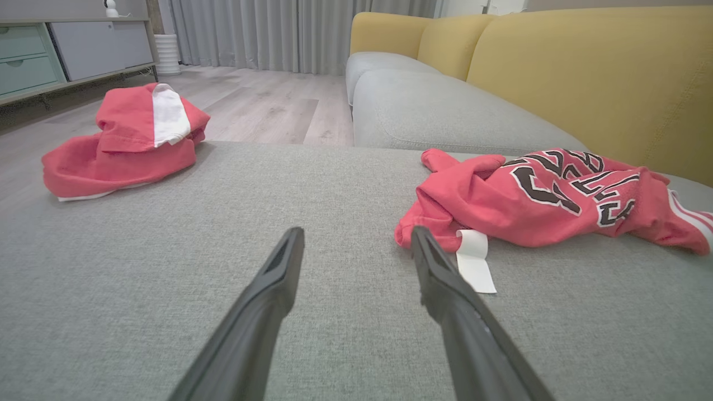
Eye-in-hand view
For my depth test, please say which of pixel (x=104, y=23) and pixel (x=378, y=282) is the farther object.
Pixel (x=104, y=23).
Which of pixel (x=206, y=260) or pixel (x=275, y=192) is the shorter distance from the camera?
Pixel (x=206, y=260).
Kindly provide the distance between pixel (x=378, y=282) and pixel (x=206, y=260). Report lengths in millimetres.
~130 millimeters.
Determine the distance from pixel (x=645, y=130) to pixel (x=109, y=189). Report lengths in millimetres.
~982 millimeters.
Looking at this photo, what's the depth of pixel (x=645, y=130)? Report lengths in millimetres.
~600 millimeters.
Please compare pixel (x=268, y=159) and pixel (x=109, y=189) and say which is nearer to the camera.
Pixel (x=109, y=189).
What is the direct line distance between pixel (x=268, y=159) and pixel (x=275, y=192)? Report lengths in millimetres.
~100 millimeters.
